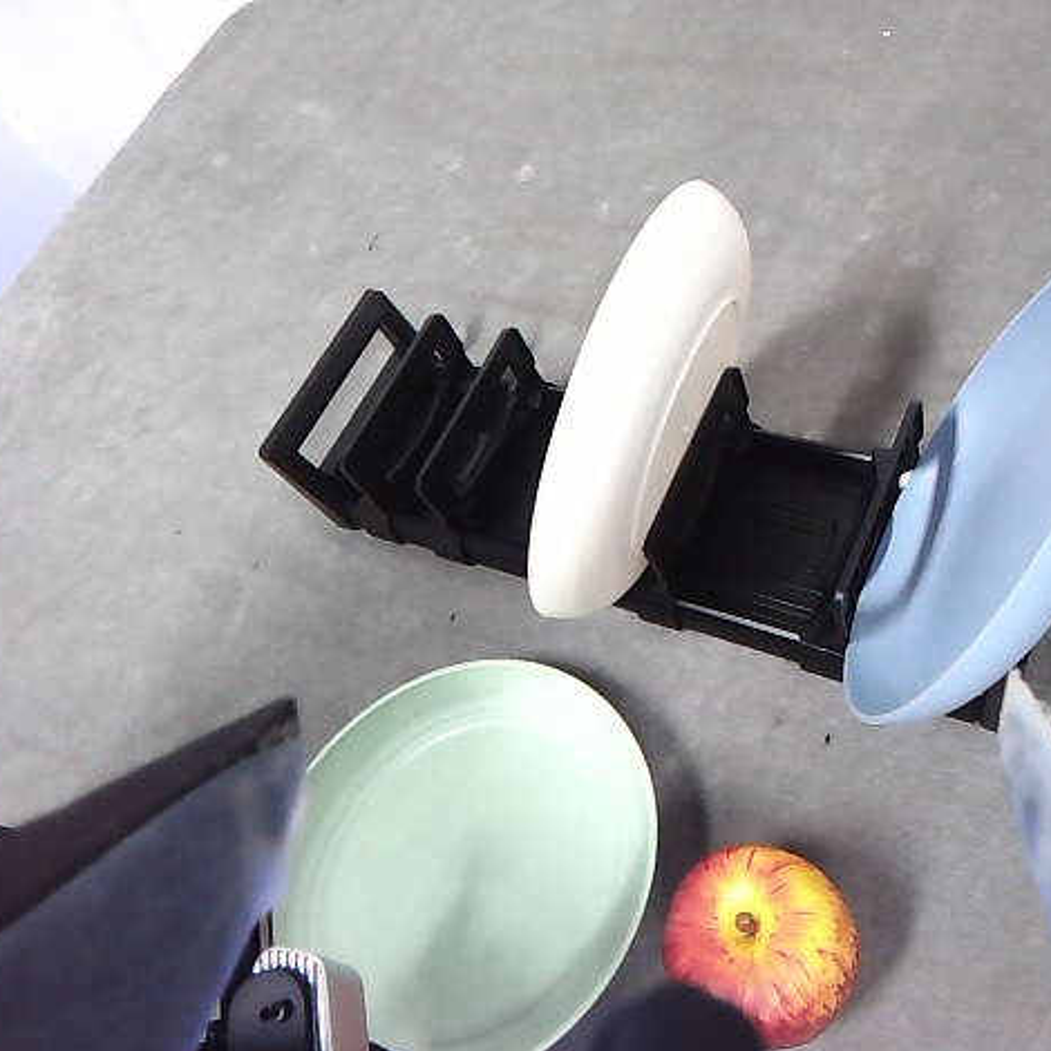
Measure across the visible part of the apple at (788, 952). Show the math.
True span ≈ 7.2 cm
Opposite edges: (687, 878), (849, 998)
Span in the image = √((849 - 687)² + (998 - 878)²) = 202 px
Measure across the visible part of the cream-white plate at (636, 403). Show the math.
True span ≈ 17.6 cm
Opposite edges: (543, 616), (726, 198)
Span in the image = √((726 - 543)² + (616 - 198)²) = 456 px
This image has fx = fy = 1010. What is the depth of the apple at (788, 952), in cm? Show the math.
Depth = focal length · true span / span in the image = 1010 · 7.2 / 202 = 36.0 cm
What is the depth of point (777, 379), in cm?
56.6
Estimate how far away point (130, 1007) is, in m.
0.09
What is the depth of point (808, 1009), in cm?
35.8
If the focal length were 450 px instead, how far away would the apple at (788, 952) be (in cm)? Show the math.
Depth = focal length · true span / span in the image = 450 · 7.2 / 202 = 16.0 cm
